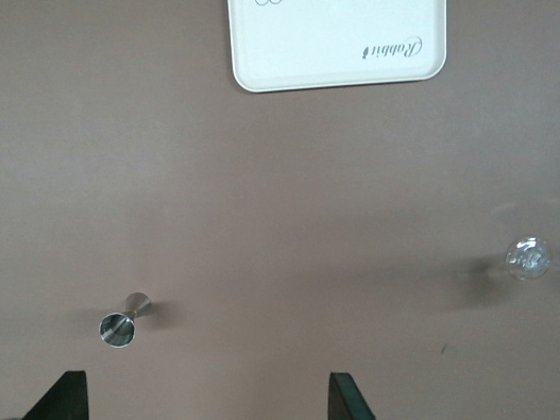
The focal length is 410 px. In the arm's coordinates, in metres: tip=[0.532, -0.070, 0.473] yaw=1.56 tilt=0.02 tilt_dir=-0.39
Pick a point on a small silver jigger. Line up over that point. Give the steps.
Small silver jigger: at (116, 328)
Spot straight below the gripper: (230, 249)
Offset right in the picture ≈ -0.155 m
Offset up in the picture ≈ -0.093 m
Picture right, in the arm's axes = (cos(yaw), sin(yaw)) = (cos(1.56), sin(1.56)) = (0.011, 1.000)
Picture up, in the arm's axes = (-sin(yaw), cos(yaw)) = (-1.000, 0.011)
Move = offset right × picture right + offset up × picture up = -0.155 × (0.011, 1.000) + (-0.093) × (-1.000, 0.011) = (0.091, -0.156) m
Goal = tip + move = (0.532, -0.070) + (0.091, -0.156) = (0.623, -0.226) m
Length of the move = √(0.091² + (-0.156)²) = 0.181 m
Lined up already (within 0.02 m)? 0.181 ≥ 0.02, so no
